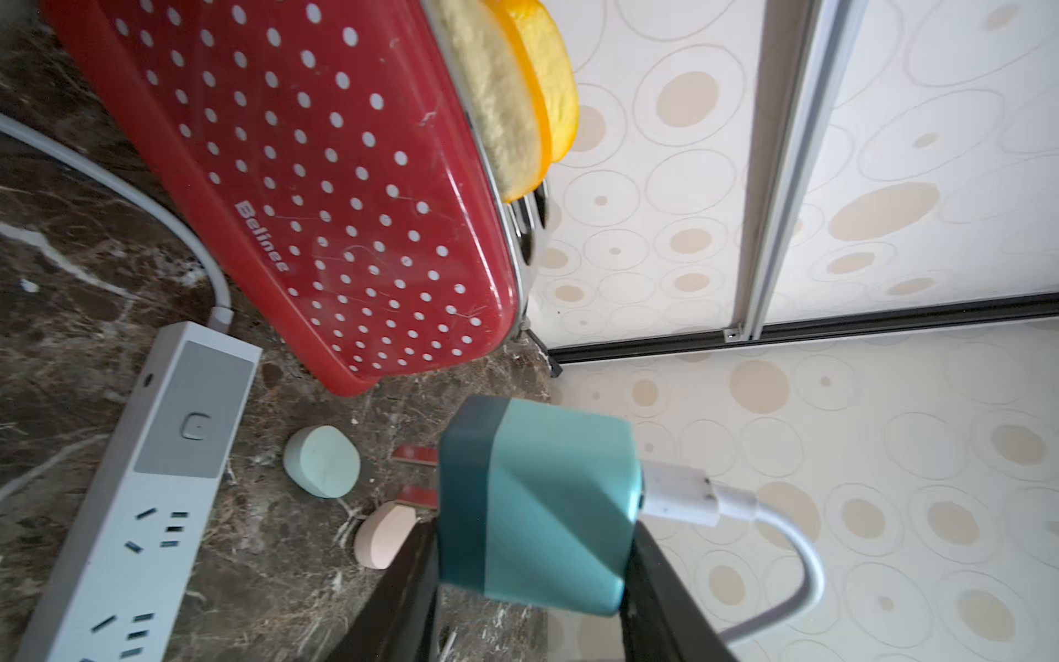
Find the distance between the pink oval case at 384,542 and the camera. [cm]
~32.5 cm

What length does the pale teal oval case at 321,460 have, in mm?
~61 mm

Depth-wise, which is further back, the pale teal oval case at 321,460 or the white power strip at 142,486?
the pale teal oval case

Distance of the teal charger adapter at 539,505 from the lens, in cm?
~7.8 cm

